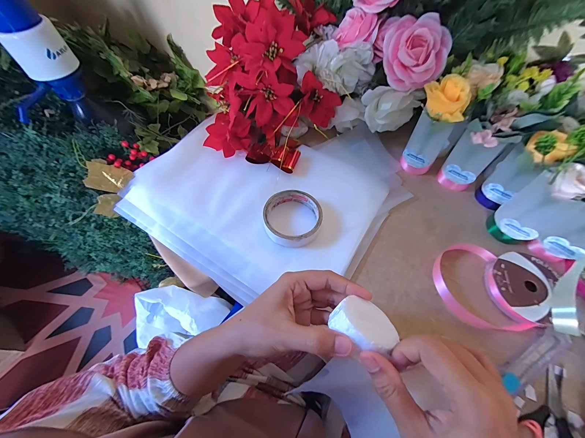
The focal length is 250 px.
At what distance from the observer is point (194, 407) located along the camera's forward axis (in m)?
0.287

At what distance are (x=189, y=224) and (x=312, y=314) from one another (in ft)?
0.768

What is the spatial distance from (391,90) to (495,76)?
0.444 feet

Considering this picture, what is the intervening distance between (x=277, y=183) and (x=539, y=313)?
0.390 m

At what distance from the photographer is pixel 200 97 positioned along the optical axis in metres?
0.978

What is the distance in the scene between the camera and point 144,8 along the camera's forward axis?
2.907 feet

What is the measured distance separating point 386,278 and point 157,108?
94.2 cm

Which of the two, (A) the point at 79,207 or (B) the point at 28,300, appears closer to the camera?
(A) the point at 79,207

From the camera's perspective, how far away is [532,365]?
0.298 meters

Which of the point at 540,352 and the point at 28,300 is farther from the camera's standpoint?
the point at 28,300

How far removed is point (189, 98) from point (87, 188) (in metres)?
0.486

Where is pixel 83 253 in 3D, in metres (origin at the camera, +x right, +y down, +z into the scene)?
(-0.630, 0.103, 0.761)

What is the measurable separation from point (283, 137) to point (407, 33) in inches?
9.43

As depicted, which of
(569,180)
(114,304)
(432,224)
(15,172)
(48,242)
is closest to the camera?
(569,180)

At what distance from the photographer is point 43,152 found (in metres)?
0.669

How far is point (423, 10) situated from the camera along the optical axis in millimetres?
373

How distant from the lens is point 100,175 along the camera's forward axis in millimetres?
685

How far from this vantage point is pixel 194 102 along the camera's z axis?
0.976 m

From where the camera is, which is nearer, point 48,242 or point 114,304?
point 48,242

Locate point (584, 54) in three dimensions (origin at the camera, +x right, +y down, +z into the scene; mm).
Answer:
(414, -234, 358)

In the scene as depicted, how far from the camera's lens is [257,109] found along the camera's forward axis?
41.8cm

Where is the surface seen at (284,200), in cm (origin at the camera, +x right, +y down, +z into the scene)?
(-1.2, -2.9, 40.8)

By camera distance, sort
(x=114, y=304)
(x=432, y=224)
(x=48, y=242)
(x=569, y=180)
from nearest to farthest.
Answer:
(x=569, y=180) < (x=432, y=224) < (x=48, y=242) < (x=114, y=304)
